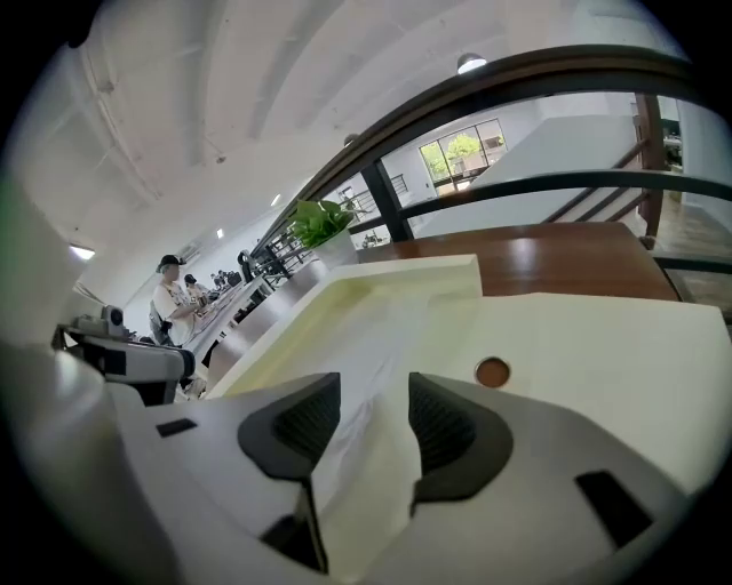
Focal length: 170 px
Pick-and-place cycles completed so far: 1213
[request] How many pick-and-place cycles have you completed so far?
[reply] 1213 cycles
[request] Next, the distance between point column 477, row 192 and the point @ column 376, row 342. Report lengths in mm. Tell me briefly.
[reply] Looks like 369 millimeters.
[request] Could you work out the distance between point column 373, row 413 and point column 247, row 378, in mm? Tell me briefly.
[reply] Straight line: 154 millimeters.
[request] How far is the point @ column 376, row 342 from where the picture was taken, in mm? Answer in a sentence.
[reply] Its depth is about 199 millimeters.
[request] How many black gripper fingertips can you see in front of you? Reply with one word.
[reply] Two
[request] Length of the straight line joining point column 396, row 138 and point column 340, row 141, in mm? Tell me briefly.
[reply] ~5294 millimeters
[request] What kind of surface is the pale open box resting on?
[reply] A brown wooden tabletop
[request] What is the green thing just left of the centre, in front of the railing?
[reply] It is a leafy potted plant.
